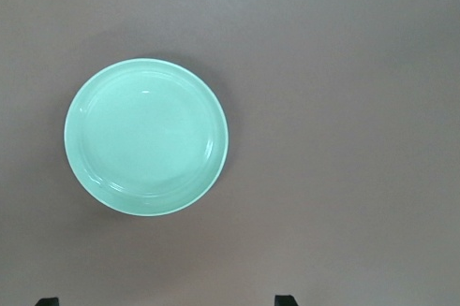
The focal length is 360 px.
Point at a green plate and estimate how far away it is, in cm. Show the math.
Pixel: (146, 134)
Opposite edges: (65, 137), (228, 137)
Size in the image = 228 - 65 = 163 px
True size ~ 19.7 cm
Depth = focal length * true size / size in the image = 360 * 19.7 / 163 = 43.5 cm
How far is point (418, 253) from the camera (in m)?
0.55
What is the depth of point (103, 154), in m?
0.46
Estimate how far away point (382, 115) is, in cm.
47.2
